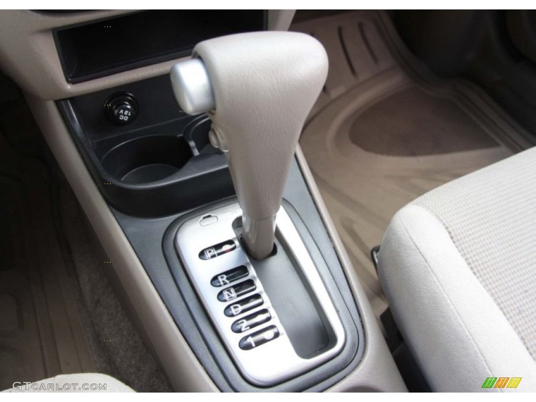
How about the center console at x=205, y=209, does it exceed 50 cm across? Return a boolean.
False
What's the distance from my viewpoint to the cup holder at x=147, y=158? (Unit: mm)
733 mm.
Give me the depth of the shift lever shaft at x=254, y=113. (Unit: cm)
49.2 cm.
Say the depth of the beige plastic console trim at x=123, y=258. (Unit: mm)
664 mm.
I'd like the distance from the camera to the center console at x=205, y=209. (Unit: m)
0.689 m.
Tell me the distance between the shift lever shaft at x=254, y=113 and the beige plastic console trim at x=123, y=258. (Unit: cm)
23.4 cm.
